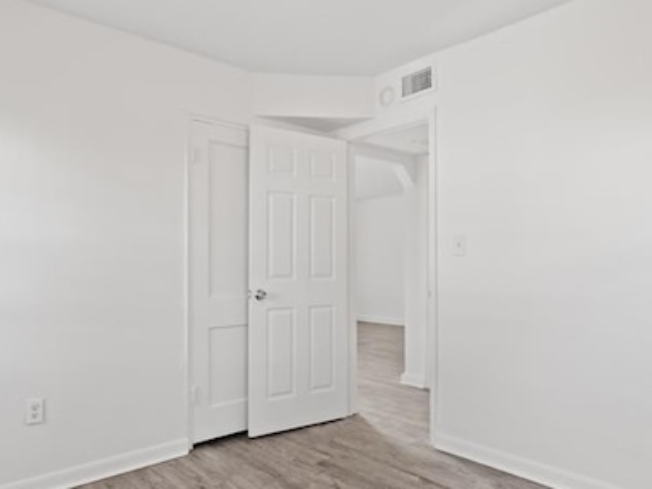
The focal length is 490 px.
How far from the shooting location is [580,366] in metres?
2.41

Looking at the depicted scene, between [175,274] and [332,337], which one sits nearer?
[175,274]

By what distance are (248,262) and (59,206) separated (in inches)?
46.7

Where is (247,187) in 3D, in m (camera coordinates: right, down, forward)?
(-0.54, -0.39, 3.47)

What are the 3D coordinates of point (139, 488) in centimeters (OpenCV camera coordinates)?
(-97, 128, 252)

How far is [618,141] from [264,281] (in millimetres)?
2226

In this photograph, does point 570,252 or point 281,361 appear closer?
point 570,252

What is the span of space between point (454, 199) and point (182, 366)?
2.00 meters

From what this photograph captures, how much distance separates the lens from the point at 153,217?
3.00 m

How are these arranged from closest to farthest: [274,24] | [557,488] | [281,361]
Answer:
[557,488] → [274,24] → [281,361]

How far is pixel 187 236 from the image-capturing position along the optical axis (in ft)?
10.3

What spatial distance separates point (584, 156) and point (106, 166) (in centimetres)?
256

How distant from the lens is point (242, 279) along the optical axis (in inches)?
134

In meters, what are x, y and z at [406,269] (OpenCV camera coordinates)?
(0.82, 0.26, 4.92)

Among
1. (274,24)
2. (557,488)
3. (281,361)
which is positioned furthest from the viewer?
(281,361)

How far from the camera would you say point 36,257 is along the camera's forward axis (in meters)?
2.56

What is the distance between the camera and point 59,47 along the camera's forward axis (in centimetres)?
272

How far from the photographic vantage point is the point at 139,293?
115 inches

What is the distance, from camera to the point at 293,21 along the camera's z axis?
2.82 meters

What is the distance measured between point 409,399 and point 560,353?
6.23ft

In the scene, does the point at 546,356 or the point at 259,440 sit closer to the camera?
the point at 546,356

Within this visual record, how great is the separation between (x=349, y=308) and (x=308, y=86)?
1654mm

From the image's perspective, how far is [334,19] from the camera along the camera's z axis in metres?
2.80
